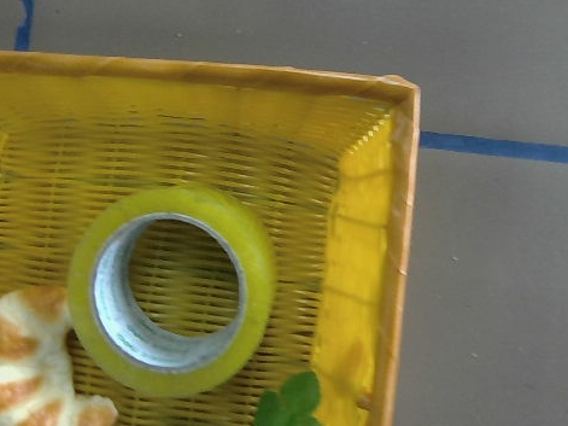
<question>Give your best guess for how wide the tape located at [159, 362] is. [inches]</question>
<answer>About 4.3 inches</answer>
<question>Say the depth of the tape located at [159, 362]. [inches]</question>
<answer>About 11.5 inches</answer>
